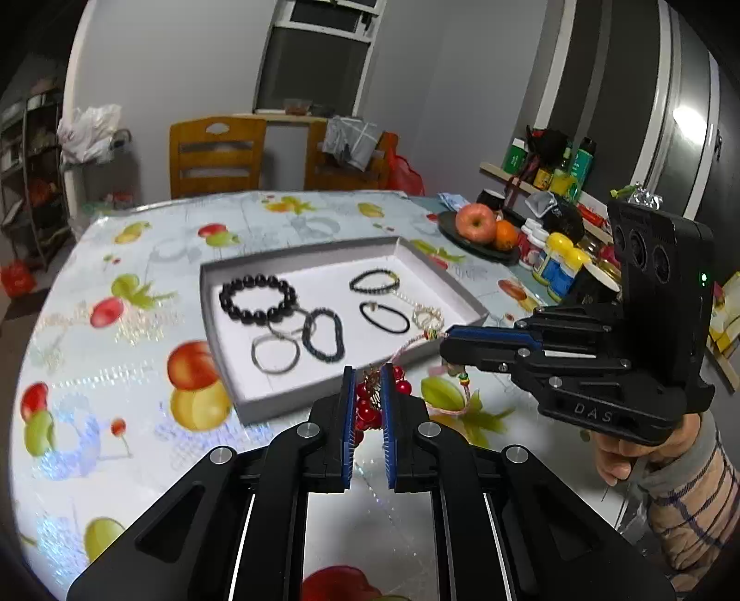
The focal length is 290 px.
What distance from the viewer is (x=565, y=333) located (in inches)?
5.86

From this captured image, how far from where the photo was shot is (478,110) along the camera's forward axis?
991 mm

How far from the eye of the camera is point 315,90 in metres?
1.080

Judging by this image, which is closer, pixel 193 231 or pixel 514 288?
pixel 193 231

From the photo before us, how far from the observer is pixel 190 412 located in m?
0.188

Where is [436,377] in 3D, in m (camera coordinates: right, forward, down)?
(0.068, 0.280, 0.073)

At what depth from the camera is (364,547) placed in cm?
14.2

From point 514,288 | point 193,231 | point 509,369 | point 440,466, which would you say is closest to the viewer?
point 440,466

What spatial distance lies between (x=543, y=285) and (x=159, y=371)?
2.159ft

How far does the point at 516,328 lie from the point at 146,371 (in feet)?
1.004

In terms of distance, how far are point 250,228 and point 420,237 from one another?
32.2 centimetres

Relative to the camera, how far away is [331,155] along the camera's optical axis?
1116 millimetres

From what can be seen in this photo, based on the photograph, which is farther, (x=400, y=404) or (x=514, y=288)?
(x=514, y=288)

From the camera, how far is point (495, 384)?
0.287m

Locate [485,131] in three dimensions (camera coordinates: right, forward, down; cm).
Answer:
(50.1, 100.2, -76.1)

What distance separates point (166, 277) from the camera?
30.1 cm

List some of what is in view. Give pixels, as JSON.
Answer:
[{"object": "tray", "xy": [222, 365]}, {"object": "fruit-print table", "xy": [116, 370]}, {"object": "pink braided cord", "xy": [467, 392]}, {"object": "red bead bracelet", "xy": [368, 407]}]

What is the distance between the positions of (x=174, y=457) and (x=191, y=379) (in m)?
0.076
